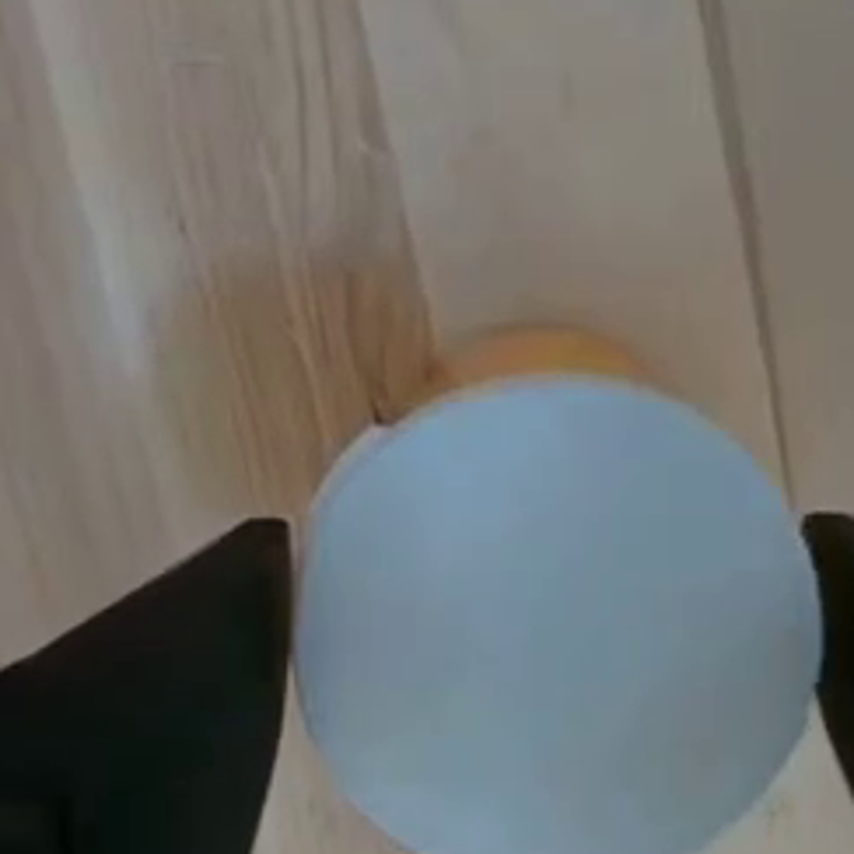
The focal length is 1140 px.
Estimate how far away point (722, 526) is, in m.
0.100
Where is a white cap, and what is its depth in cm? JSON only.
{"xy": [551, 621], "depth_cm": 10.1}
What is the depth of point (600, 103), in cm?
15.1
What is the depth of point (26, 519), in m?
0.165
